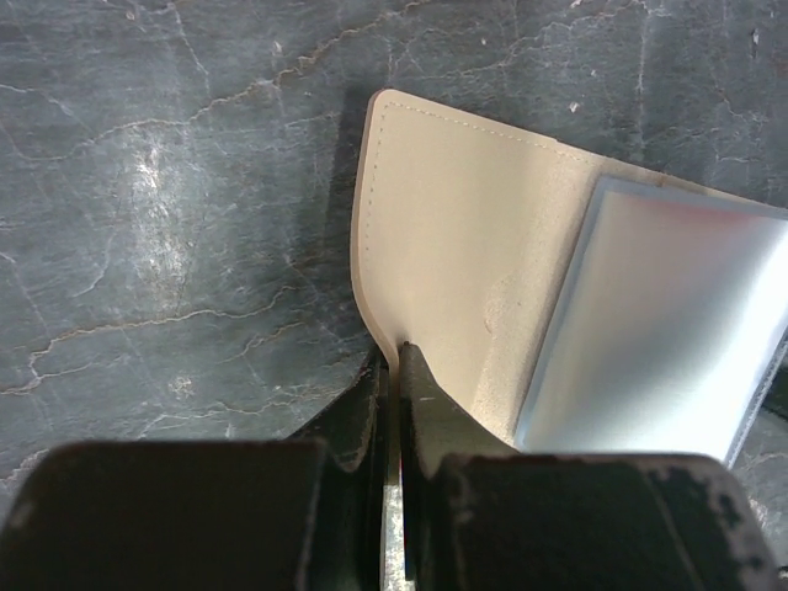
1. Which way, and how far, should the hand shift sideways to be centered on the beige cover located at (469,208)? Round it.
right: 2 cm
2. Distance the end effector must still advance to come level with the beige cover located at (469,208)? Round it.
3 cm
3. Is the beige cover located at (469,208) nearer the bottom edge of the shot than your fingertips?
no
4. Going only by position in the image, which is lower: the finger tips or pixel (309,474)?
pixel (309,474)
